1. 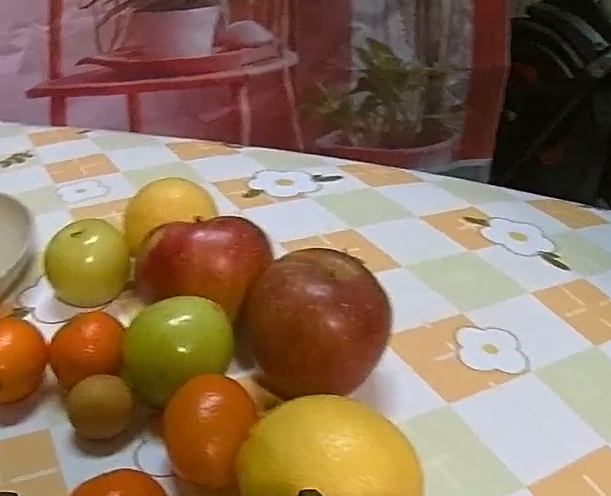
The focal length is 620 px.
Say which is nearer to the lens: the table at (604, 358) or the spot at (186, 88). the table at (604, 358)
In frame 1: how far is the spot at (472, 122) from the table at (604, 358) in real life about 1.1 m
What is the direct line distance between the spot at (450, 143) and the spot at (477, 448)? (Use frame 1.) about 1.1 m
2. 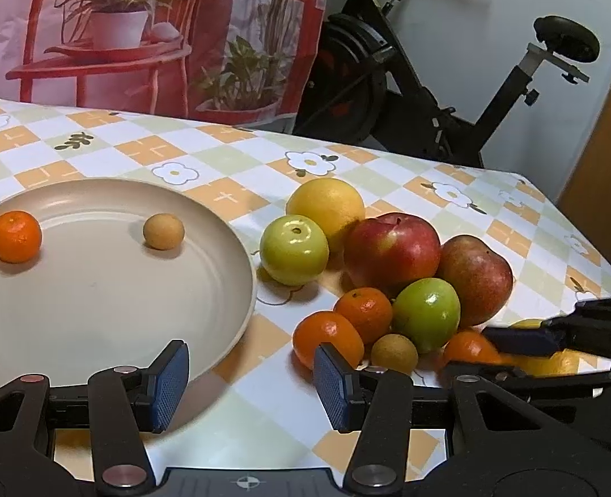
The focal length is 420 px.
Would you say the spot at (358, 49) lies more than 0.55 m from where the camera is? yes
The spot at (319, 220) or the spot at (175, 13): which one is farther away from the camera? the spot at (175, 13)
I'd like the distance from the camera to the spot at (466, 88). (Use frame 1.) about 1.3 m
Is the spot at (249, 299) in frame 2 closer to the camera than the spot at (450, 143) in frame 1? yes
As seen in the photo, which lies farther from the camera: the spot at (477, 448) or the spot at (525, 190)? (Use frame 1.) the spot at (525, 190)
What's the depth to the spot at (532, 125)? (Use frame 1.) about 1.3 m
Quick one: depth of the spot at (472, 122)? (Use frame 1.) about 1.3 m
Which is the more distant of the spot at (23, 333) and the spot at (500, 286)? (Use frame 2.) the spot at (500, 286)
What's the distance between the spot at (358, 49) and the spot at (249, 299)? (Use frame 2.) about 1.3 m
